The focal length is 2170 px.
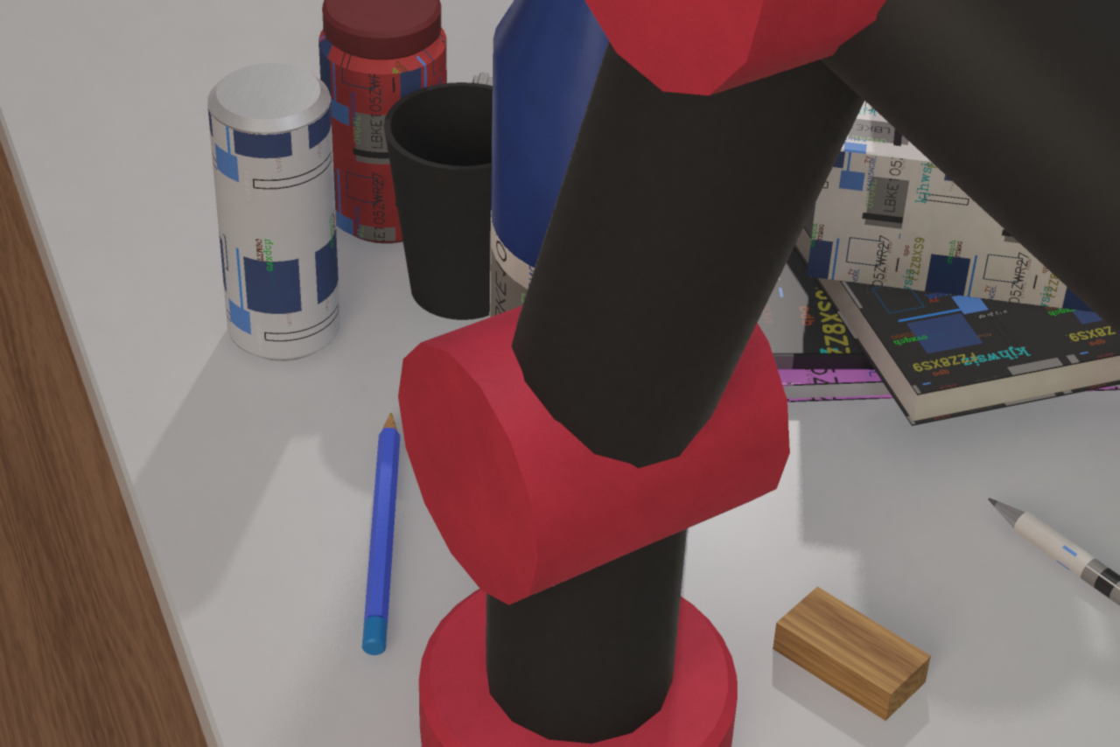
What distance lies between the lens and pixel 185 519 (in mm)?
928

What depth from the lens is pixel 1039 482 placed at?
961 millimetres

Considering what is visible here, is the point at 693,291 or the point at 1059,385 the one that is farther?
the point at 1059,385

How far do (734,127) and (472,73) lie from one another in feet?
2.175

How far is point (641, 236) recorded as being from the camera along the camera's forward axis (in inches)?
23.72

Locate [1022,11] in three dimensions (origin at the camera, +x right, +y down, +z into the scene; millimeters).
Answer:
(107, -84, 501)

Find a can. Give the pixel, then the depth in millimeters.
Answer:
[276, 209], 949 millimeters

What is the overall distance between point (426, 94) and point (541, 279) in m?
0.375

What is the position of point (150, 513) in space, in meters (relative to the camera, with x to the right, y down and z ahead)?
(-0.175, 0.060, 0.929)

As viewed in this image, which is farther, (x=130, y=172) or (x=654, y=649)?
(x=130, y=172)

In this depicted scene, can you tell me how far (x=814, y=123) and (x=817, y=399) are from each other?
448 millimetres

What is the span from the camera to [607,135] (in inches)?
23.20

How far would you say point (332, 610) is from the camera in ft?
2.918

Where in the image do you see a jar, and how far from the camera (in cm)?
(363, 92), 101.9 cm

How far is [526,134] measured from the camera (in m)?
0.780

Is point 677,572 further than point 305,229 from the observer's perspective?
No

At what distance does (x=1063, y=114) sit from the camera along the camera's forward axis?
19.93 inches

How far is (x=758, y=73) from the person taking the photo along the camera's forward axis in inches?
20.03

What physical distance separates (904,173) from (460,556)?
32.2 cm
